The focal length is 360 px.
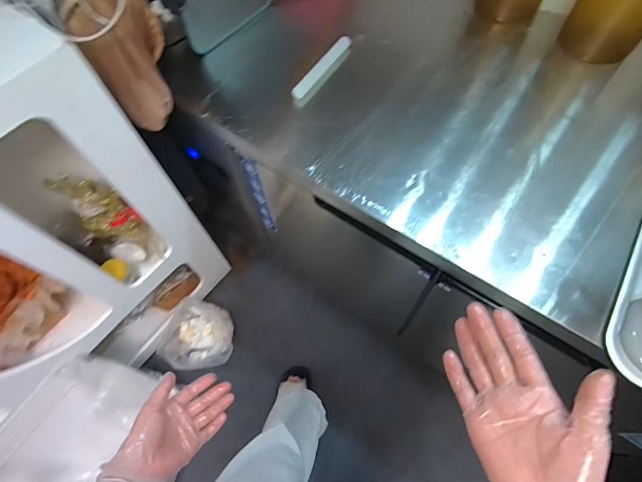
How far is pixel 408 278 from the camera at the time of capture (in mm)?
1371

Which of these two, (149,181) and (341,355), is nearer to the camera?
(149,181)

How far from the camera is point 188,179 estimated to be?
118.2 cm

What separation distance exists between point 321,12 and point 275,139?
1.435 feet

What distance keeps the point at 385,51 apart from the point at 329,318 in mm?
967

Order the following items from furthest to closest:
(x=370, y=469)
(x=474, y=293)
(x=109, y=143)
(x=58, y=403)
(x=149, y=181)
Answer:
1. (x=370, y=469)
2. (x=58, y=403)
3. (x=149, y=181)
4. (x=109, y=143)
5. (x=474, y=293)

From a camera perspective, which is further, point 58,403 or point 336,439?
point 336,439

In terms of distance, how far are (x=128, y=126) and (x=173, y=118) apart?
288mm

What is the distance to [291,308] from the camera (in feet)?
4.74

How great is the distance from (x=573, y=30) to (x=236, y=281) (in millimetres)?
1363

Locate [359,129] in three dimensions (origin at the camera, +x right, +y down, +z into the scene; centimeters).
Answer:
(8.5, -24.8, 79.0)

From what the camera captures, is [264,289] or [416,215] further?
[416,215]

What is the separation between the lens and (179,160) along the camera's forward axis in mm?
1119

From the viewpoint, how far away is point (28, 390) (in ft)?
3.40

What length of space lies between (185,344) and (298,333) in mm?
423

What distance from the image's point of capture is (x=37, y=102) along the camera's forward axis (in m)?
0.61

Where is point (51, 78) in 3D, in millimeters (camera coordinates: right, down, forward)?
(-461, -278, 609)

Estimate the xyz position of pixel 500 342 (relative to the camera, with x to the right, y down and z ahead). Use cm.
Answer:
(15.5, 8.7, 30.6)

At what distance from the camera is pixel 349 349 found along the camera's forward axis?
139.6 centimetres

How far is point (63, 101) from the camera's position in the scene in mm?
650

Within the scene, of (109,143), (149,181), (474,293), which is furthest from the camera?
(149,181)

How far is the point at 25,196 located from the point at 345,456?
1272 mm

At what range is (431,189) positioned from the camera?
179.1 centimetres
